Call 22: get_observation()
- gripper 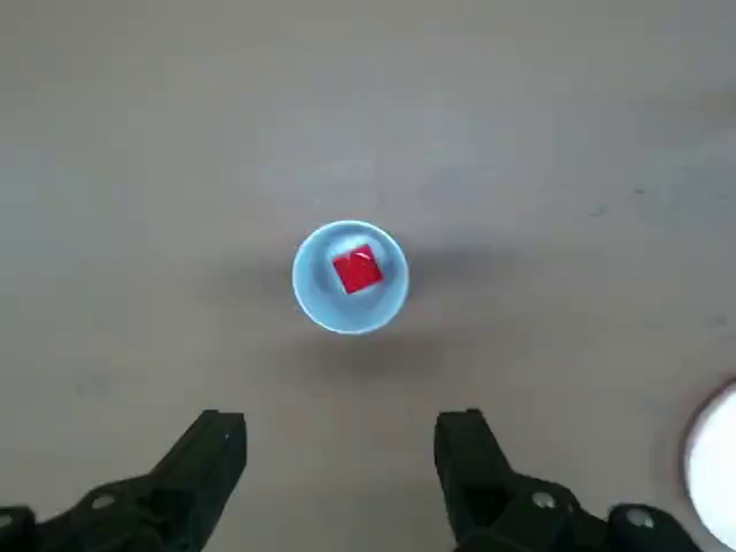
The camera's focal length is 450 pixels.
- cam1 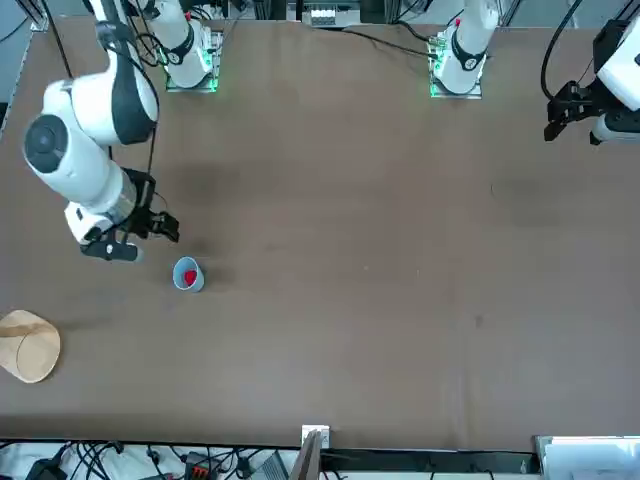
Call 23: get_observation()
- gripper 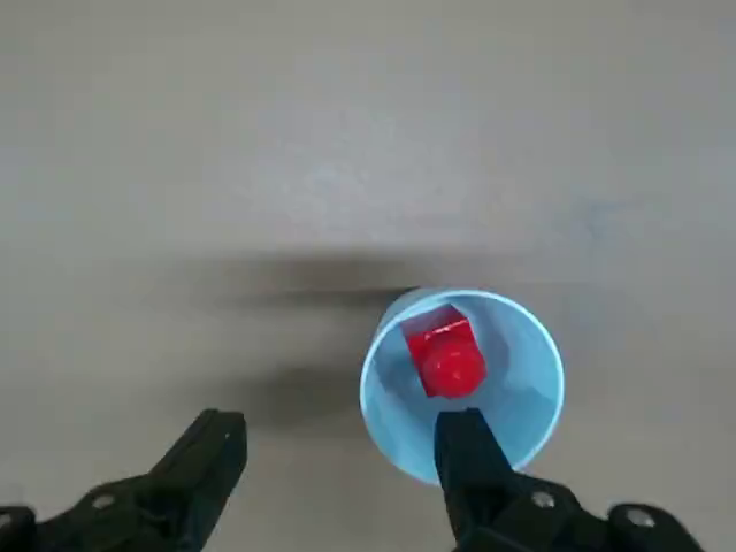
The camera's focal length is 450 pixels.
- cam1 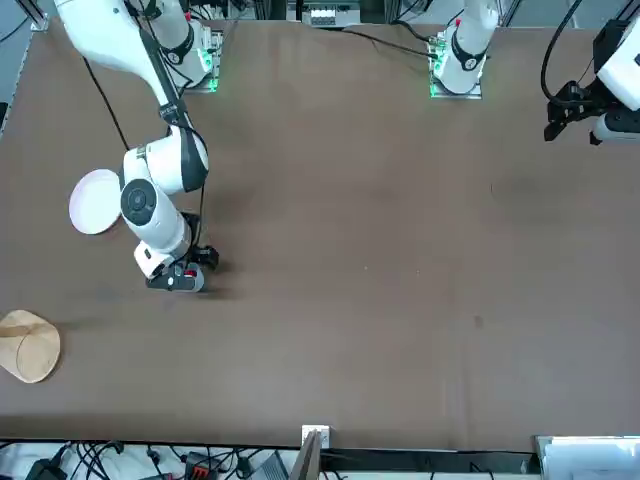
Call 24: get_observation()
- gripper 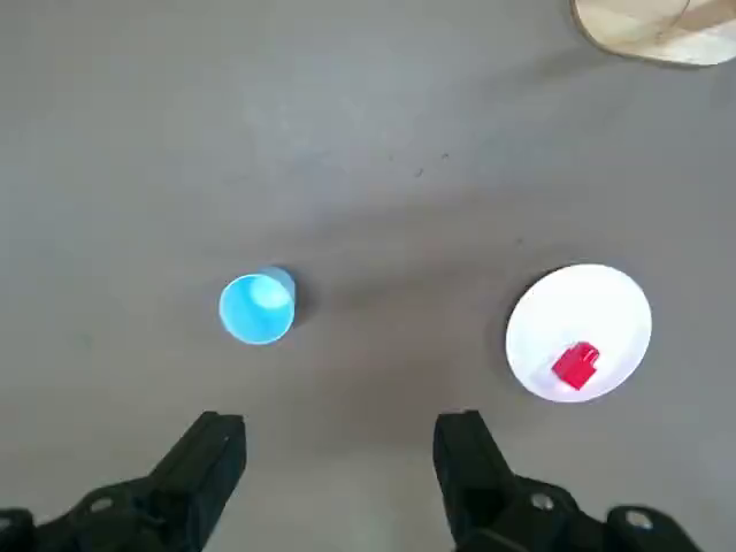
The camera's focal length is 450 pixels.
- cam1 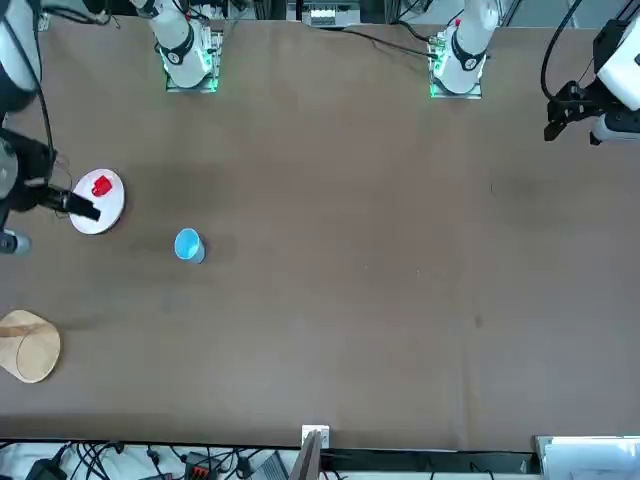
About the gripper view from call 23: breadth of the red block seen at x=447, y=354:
30 mm
